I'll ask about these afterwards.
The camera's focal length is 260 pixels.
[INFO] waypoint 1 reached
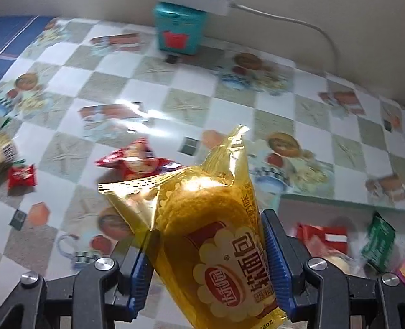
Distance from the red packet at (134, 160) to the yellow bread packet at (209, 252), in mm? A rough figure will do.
185 millimetres.

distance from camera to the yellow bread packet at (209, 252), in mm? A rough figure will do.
92 millimetres.

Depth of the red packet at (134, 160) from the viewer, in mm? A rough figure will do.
258 millimetres.

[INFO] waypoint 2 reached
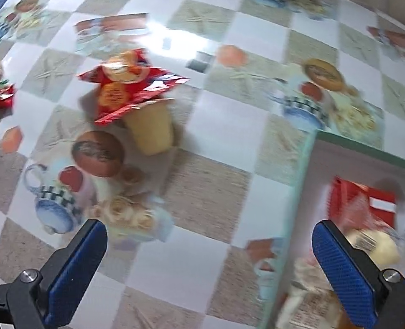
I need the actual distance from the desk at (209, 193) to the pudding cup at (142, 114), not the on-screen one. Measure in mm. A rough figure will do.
81 millimetres.

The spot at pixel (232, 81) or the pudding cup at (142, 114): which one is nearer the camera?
The pudding cup at (142, 114).

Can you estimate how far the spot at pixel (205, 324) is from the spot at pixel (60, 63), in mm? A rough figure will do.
293 millimetres.

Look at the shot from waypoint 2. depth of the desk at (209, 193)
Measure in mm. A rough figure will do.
206 millimetres.

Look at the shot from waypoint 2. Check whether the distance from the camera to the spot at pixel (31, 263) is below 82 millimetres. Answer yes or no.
No.

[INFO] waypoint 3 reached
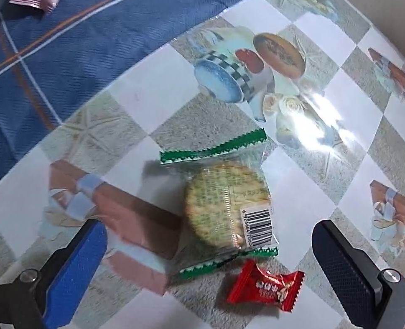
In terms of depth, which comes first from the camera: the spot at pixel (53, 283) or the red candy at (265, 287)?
The spot at pixel (53, 283).

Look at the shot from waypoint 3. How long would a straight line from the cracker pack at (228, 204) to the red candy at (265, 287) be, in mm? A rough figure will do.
56 millimetres.

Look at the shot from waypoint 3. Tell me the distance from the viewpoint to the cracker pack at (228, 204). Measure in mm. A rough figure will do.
140 millimetres.

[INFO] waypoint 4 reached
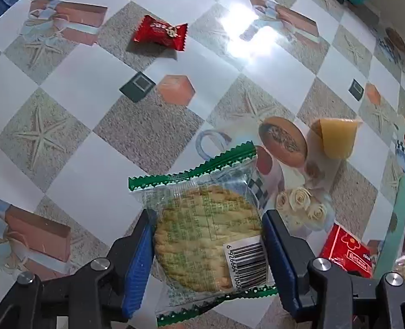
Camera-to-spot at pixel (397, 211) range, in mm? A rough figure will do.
231 millimetres.

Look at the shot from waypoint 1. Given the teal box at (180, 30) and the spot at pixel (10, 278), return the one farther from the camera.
The teal box at (180, 30).

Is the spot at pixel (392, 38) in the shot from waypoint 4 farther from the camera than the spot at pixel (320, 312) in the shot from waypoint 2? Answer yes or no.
Yes.

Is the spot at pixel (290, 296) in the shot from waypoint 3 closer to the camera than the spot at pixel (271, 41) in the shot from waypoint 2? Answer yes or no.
Yes.

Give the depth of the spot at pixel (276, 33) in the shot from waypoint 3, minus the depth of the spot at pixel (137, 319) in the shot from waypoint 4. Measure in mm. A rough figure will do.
46 millimetres.

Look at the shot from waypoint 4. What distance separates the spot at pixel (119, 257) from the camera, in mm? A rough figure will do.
80 millimetres.

